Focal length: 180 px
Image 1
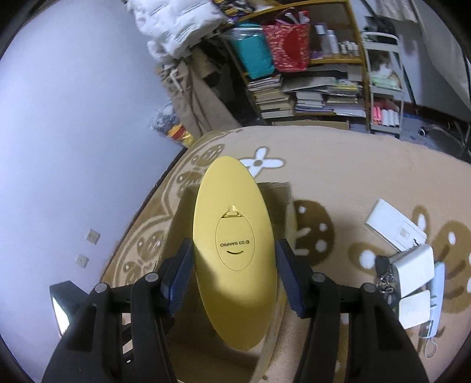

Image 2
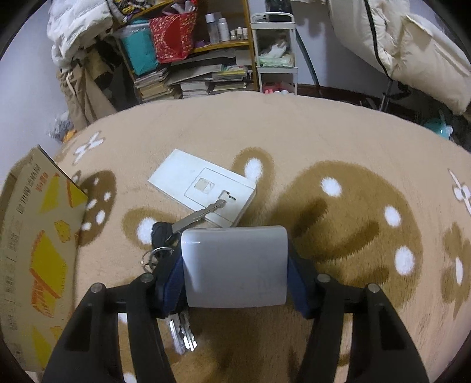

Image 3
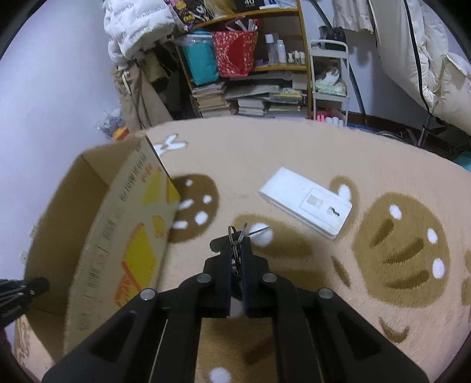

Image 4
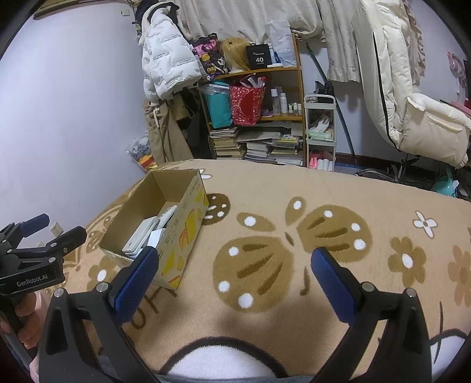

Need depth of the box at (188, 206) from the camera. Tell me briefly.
Looks like 34.7 cm.

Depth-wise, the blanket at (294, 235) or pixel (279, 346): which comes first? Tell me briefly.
Pixel (279, 346).

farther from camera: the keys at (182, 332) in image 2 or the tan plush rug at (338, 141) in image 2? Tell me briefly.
Looks like the tan plush rug.

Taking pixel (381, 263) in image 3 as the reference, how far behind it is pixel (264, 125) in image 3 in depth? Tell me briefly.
Looks like 20.4 cm.

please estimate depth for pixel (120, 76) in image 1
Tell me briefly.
Approximately 82.1 cm.

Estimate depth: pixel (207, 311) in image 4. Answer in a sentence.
The depth is 25.4 cm.

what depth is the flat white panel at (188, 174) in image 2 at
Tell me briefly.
About 17.0 cm.

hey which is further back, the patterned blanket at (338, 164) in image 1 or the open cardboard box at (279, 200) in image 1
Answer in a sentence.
The patterned blanket is the more distant one.

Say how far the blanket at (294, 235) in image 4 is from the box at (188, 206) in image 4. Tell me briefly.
22.0 cm

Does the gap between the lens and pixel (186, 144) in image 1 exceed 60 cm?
Yes

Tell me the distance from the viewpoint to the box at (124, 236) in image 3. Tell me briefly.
13.1 cm from the camera.

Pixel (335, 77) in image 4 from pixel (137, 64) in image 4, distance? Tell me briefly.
About 156.4 cm.

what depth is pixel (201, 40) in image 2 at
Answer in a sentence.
The camera is 64.6 cm from pixel (201, 40) in image 2.

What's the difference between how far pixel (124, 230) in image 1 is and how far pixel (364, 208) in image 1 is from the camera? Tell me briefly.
By about 87.1 cm.

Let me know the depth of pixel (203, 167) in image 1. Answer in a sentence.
The depth is 48.0 cm.

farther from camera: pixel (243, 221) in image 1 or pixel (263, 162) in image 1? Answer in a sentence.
The farther one is pixel (263, 162) in image 1.

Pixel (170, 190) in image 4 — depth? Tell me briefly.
46.1 cm.

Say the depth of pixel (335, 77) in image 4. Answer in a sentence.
It's roughly 82.6 cm from the lens.

